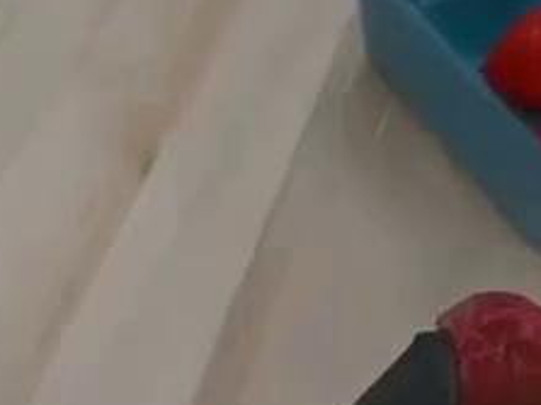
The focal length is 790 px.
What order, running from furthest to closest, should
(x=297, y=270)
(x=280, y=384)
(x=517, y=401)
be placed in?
(x=297, y=270), (x=280, y=384), (x=517, y=401)

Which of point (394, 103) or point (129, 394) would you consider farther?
point (394, 103)

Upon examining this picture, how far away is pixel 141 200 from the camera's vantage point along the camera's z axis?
288 mm

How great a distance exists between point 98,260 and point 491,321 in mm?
194

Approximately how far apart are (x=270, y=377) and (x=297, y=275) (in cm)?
3.6

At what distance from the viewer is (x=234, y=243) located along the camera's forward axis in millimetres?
276

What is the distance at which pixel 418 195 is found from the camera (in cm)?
28.4

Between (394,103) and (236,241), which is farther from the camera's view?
(394,103)

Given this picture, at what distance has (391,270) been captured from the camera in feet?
0.877

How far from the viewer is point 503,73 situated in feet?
0.945

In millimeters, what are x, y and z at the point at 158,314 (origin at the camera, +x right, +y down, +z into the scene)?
(-34, 36, 264)

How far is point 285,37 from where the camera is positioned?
0.328 metres

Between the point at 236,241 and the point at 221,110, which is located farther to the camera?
the point at 221,110

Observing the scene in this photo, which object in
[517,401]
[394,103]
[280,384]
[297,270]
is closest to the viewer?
[517,401]

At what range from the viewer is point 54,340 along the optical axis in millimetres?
261

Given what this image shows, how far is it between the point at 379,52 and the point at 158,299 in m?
0.121

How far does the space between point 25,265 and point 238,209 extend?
7.0 centimetres

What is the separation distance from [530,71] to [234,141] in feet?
0.368

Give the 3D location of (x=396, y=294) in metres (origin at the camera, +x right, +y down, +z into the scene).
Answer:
(0.042, 0.031, 0.262)

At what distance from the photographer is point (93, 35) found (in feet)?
1.090

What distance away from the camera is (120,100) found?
1.026 feet

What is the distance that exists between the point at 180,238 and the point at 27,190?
56mm

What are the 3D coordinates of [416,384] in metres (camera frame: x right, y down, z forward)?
(0.016, 0.020, 0.085)
